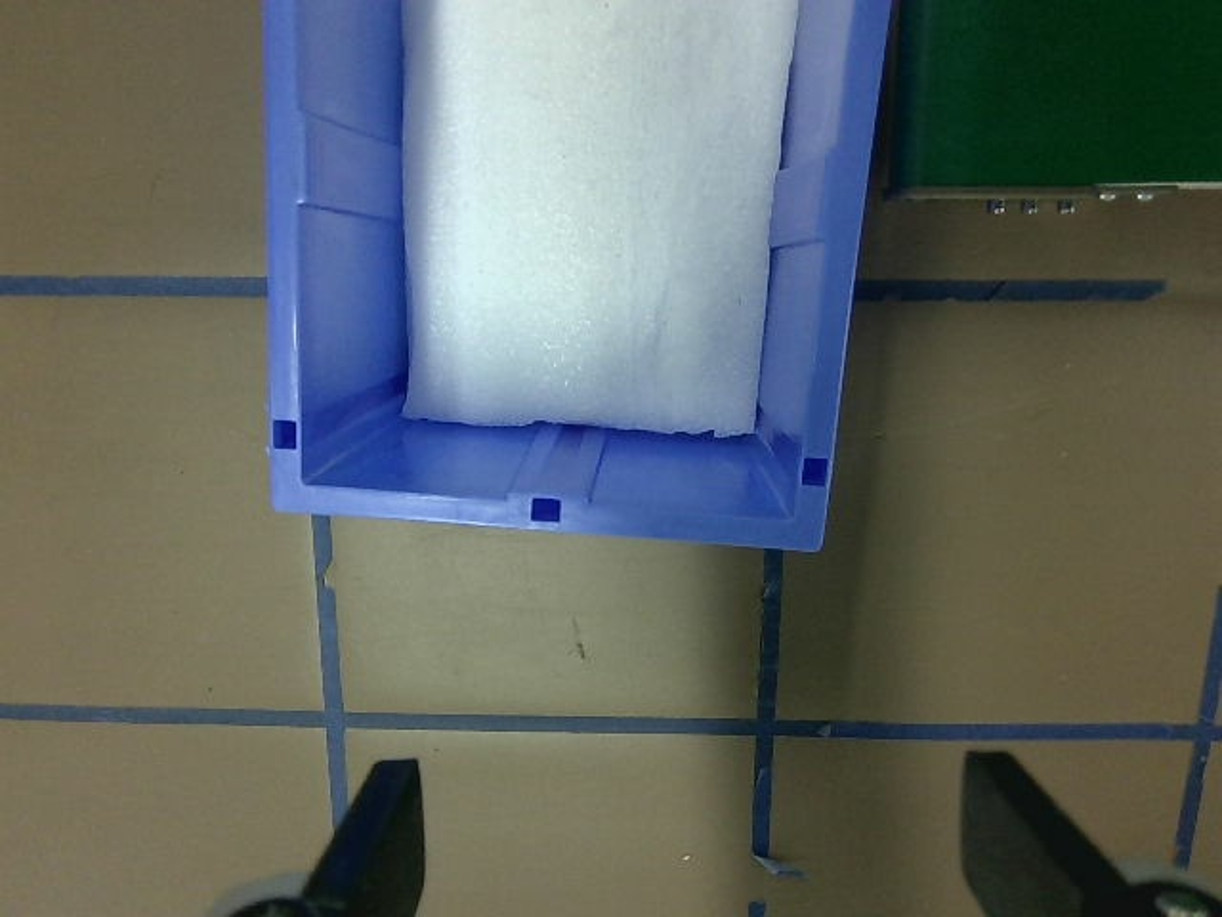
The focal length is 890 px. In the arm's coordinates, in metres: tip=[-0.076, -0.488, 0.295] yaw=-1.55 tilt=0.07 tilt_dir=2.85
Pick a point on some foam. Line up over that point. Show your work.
Foam: at (592, 142)
Where the gripper would land: (663, 540)
Error right in the image ≈ -0.026 m
Error up in the image ≈ 0.154 m
Image right, in the arm's axes = (cos(yaw), sin(yaw)) = (cos(-1.55), sin(-1.55)) = (0.021, -1.000)
Image up, in the arm's axes = (-sin(yaw), cos(yaw)) = (1.000, 0.021)
Move = error right * image right + error up * image up = -0.026 * (0.021, -1.000) + 0.154 * (1.000, 0.021) = (0.153, 0.029) m
Goal = tip + move = (-0.076, -0.488) + (0.153, 0.029) = (0.077, -0.459) m
Distance to move = sqrt(0.153^2 + 0.029^2) = 0.156 m
Lined up to begin with (within 0.02 m)? 0.156 >= 0.02, so no
